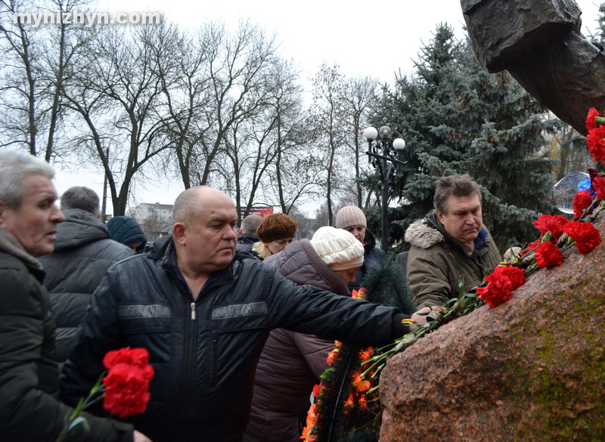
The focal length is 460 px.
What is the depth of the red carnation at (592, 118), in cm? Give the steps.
Endpoints: (594, 108), (588, 131)
True size ≈ 7.9 cm
Size in the image = √((594 - 588)² + (131 - 108)²) = 24 px
Distance = focal length · true size / size in the image = 460 · 7.9 / 24 = 151.4 cm
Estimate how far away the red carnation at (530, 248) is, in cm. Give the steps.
Endpoints: (519, 253), (540, 241)
True size ≈ 8.4 cm
Size in the image = √((540 - 519)² + (253 - 241)²) = 24 px
Distance = focal length · true size / size in the image = 460 · 8.4 / 24 = 161.0 cm
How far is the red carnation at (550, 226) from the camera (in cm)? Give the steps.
Endpoints: (533, 223), (566, 223)
True size ≈ 10.4 cm
Size in the image = 566 - 533 = 33 px
Distance = focal length · true size / size in the image = 460 · 10.4 / 33 = 145.0 cm
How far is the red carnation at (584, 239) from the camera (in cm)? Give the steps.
Endpoints: (570, 221), (591, 250)
True size ≈ 10.1 cm
Size in the image = √((591 - 570)² + (250 - 221)²) = 36 px
Distance = focal length · true size / size in the image = 460 · 10.1 / 36 = 129.1 cm
